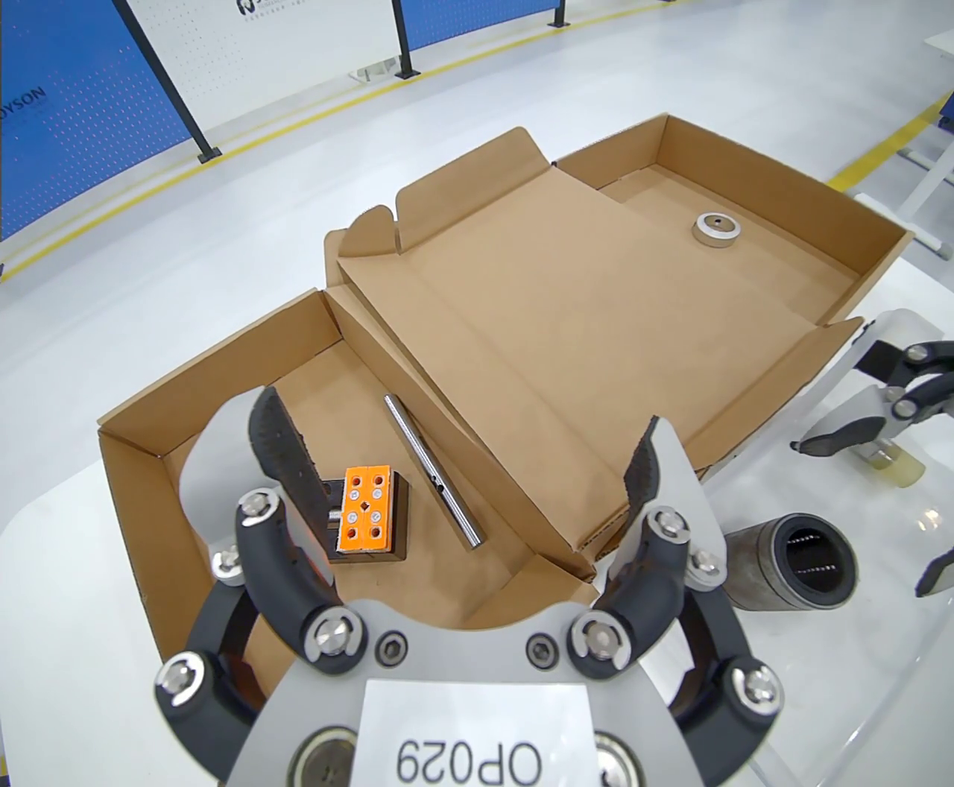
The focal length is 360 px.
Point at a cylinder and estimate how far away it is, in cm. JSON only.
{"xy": [793, 561], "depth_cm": 19.6}
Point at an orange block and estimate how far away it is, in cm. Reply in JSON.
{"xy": [366, 509], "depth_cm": 23.7}
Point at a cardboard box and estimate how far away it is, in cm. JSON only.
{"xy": [561, 304], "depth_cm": 30.3}
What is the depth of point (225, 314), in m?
1.420
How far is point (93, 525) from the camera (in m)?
0.300
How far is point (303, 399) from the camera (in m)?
0.342
